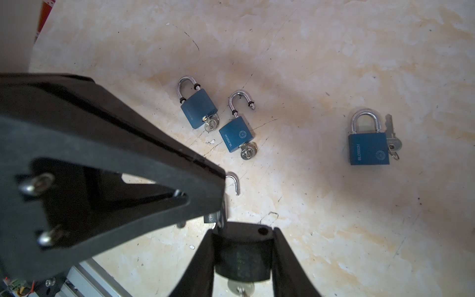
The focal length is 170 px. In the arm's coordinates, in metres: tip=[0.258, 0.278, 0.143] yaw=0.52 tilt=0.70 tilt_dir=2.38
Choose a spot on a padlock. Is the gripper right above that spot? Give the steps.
Padlock: pixel (242, 257)
Where the gripper would land: (238, 240)
Gap right in the picture ≈ 0.005 m
Gap up in the picture ≈ -0.004 m
Picture right, in the arm's axes = (cos(yaw), sin(yaw)) = (cos(0.52), sin(0.52)) = (0.868, 0.497)
Picture up, in the arm's axes = (-sin(yaw), cos(yaw)) = (-0.497, 0.868)
Move = gap right * picture right + gap up * picture up = 0.005 * (0.868, 0.497) + (-0.004) * (-0.497, 0.868) = (0.006, -0.001) m
New position = tip + move = (0.258, 0.278) + (0.006, -0.001) = (0.264, 0.277) m
Distance to move = sqrt(0.006^2 + (-0.001)^2) = 0.006 m
Lined up (within 0.02 m)? 0.006 < 0.02, so yes
